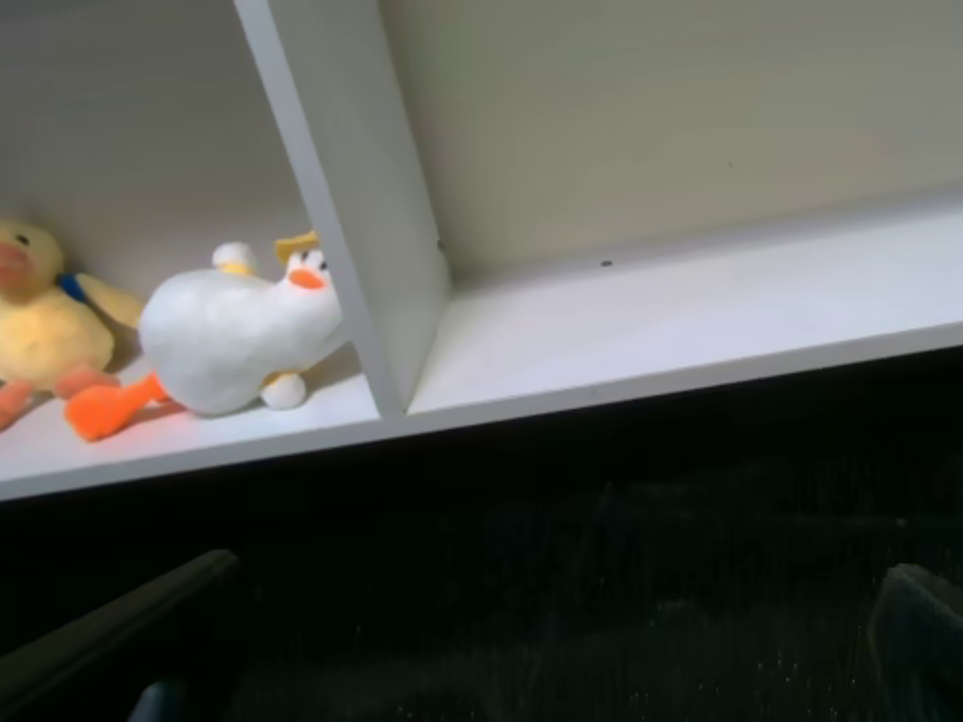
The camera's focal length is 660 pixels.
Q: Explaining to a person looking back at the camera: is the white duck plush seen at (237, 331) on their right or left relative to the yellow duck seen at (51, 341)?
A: left
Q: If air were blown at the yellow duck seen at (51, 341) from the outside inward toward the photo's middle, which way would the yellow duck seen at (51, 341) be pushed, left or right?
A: right
